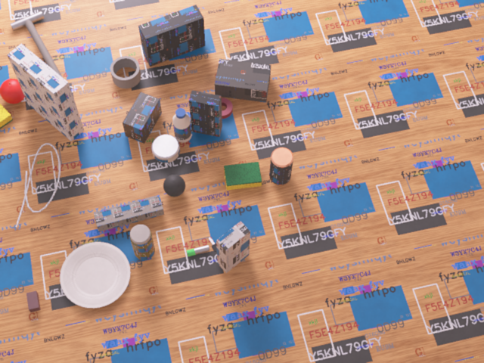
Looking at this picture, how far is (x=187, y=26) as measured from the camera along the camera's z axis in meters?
2.463

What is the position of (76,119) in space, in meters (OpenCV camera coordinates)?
(-0.504, -0.187, 2.360)

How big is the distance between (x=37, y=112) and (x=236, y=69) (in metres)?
0.645

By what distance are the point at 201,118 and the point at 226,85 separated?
0.158 m

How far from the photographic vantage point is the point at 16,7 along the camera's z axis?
8.726ft

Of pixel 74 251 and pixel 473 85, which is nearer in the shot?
pixel 74 251

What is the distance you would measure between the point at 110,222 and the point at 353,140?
0.792 meters

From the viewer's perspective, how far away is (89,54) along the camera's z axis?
2573 millimetres

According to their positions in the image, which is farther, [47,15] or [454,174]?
[47,15]

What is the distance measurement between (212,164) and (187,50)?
0.431 metres

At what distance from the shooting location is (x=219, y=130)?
2.405 metres

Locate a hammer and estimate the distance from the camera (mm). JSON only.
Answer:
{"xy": [36, 37], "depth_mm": 2571}

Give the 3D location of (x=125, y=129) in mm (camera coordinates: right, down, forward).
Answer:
(-359, -159, 2390)

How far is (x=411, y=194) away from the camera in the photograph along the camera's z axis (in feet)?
7.695

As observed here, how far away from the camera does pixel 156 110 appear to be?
94.91 inches

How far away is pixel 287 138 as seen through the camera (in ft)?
7.977

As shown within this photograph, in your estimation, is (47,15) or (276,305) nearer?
(276,305)

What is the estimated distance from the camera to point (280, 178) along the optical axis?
231.0cm
